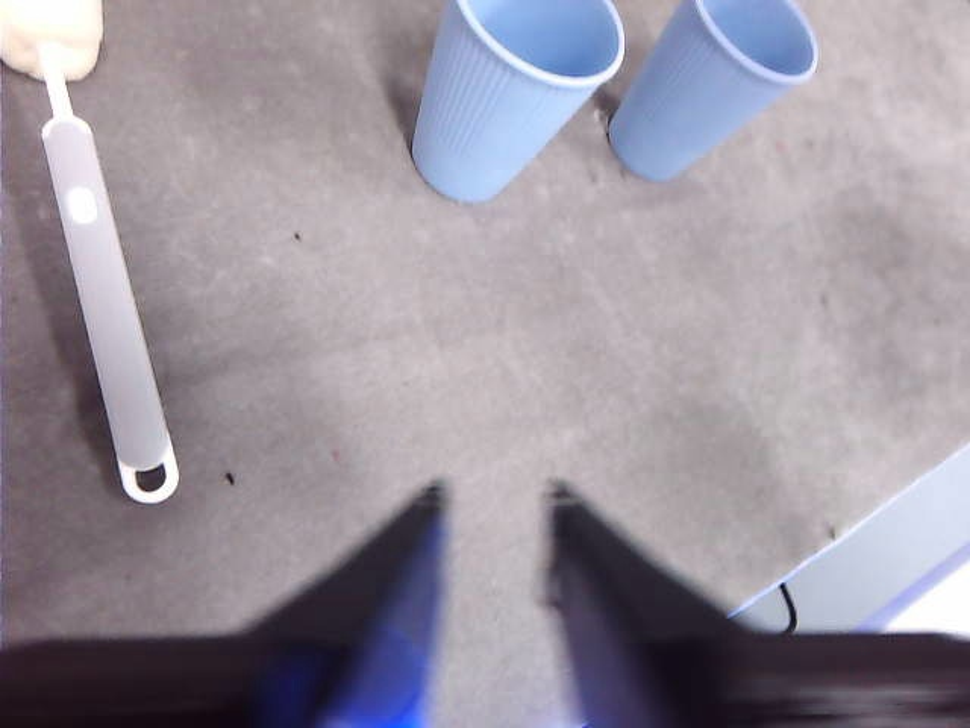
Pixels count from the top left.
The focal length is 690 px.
Prompt: Suppose the handle and the cup swapped positions. From the camera's view, which side of the handle would the cup sit on, right or left?
Response: Left

Prompt: If the handle slid into the cup, which way would the cup get knocked from the camera's view, left or right?
Response: Right

